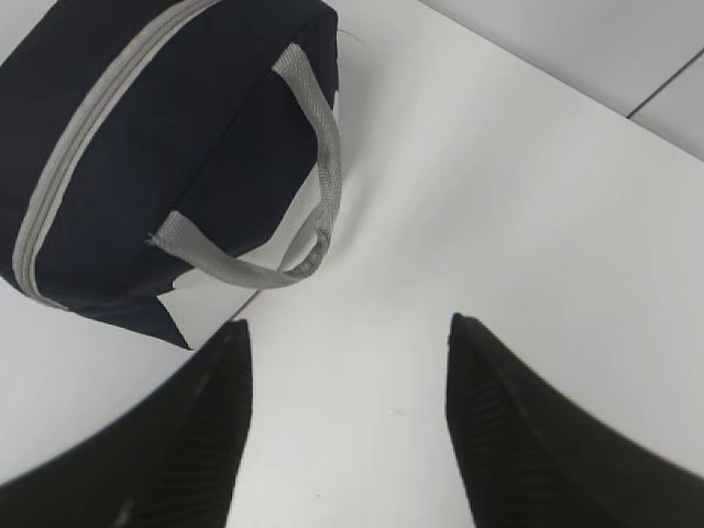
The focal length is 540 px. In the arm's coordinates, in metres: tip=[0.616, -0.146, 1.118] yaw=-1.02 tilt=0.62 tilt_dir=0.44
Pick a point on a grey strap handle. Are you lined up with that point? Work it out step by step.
Grey strap handle: at (177, 237)
Going straight down, the gripper lands at: (310, 350)
Offset right in the picture ≈ -0.071 m
Offset up in the picture ≈ 0.055 m
Picture right, in the arm's axes = (cos(yaw), sin(yaw)) = (cos(-1.02), sin(-1.02)) = (0.523, -0.852)
Picture up, in the arm's axes = (-sin(yaw), cos(yaw)) = (0.852, 0.523)
Move = offset right · picture right + offset up · picture up = -0.071 · (0.523, -0.852) + 0.055 · (0.852, 0.523) = (0.010, 0.089) m
New position = tip + move = (0.616, -0.146) + (0.010, 0.089) = (0.626, -0.057) m
Length of the move = √(0.010² + 0.089²) = 0.090 m
Lined up (within 0.02 m)? 0.090 ≥ 0.02, so no
